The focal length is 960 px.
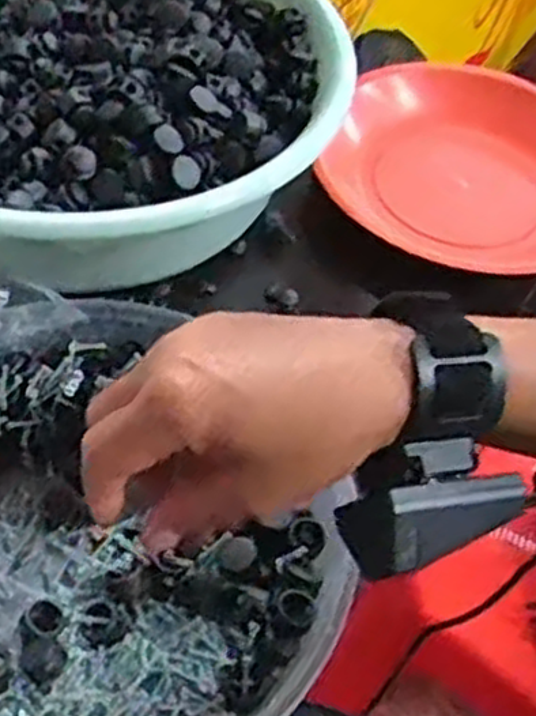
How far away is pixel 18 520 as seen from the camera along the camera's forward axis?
0.431 metres

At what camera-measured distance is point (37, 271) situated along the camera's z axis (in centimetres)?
49.3

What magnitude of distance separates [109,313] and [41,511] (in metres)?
0.111

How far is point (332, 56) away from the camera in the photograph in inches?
21.41

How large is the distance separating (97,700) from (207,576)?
6.8 centimetres

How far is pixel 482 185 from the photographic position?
633 mm

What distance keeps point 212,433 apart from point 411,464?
2.97 inches

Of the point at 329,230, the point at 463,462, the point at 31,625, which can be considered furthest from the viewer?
the point at 329,230

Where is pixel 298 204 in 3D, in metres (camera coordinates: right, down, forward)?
(0.018, -0.089, 0.556)

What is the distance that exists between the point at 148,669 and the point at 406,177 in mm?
355

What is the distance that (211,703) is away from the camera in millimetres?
389

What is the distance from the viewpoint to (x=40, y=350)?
479mm

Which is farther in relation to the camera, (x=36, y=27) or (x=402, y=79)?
(x=402, y=79)

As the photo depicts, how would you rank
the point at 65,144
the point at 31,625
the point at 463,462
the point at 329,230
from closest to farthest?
the point at 463,462, the point at 31,625, the point at 65,144, the point at 329,230

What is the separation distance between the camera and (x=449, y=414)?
1.116 feet

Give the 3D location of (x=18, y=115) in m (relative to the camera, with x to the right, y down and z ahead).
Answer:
(-0.130, -0.126, 0.495)

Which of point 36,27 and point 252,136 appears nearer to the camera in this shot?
point 252,136

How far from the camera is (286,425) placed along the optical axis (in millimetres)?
323

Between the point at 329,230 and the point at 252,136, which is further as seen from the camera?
the point at 329,230

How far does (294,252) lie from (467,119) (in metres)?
0.176

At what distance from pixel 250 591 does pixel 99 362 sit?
0.140 m

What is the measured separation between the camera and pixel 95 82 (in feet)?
1.665

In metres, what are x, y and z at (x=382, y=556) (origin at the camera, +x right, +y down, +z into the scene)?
(0.040, 0.070, 0.342)
